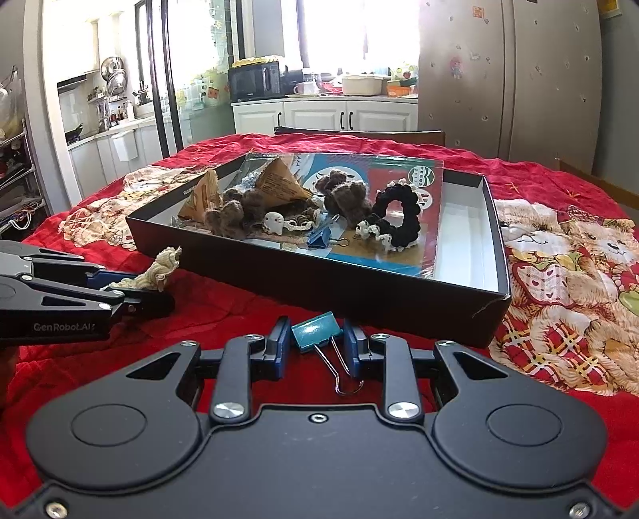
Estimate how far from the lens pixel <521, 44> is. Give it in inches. 31.2 in
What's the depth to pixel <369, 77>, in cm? 159.4 cm
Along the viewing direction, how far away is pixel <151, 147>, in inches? 90.0 in
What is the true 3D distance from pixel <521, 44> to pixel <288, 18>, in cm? 174.0 cm
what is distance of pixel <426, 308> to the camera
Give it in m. 0.151 m
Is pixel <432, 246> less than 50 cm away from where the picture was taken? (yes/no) yes
